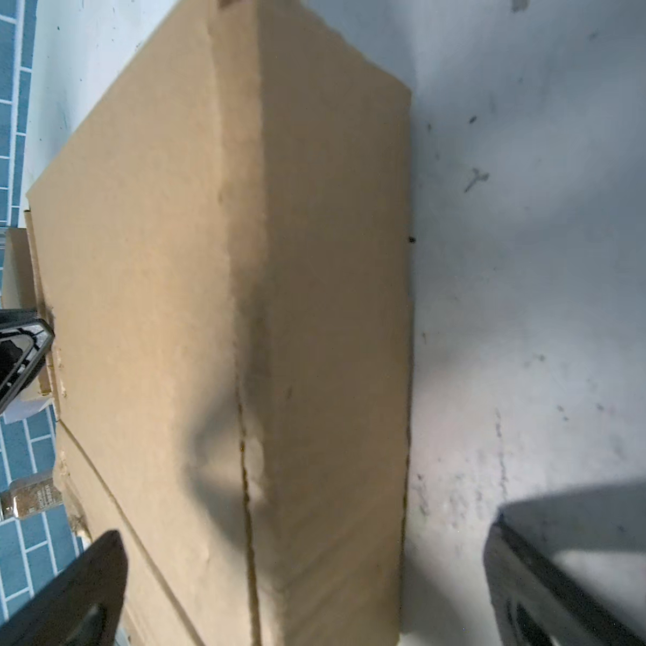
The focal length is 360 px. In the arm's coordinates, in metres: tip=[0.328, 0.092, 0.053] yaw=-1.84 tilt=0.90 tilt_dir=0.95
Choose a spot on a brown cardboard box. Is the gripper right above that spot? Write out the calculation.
Brown cardboard box: pixel (217, 220)
Where the gripper would land: (296, 546)
Error right in the picture ~ -0.004 m
Error up in the picture ~ 0.075 m
Picture right, in the arm's axes = (cos(yaw), sin(yaw)) = (cos(-1.84), sin(-1.84)) = (-0.266, -0.964)
Picture up, in the arm's axes = (-sin(yaw), cos(yaw)) = (0.964, -0.266)
Move = error right * picture right + error up * picture up = -0.004 * (-0.266, -0.964) + 0.075 * (0.964, -0.266) = (0.073, -0.016) m
Goal = tip + move = (0.328, 0.092) + (0.073, -0.016) = (0.401, 0.076) m
Distance to move = sqrt(0.073**2 + (-0.016)**2) = 0.075 m
Lined up (within 0.02 m)? 0.075 >= 0.02, so no
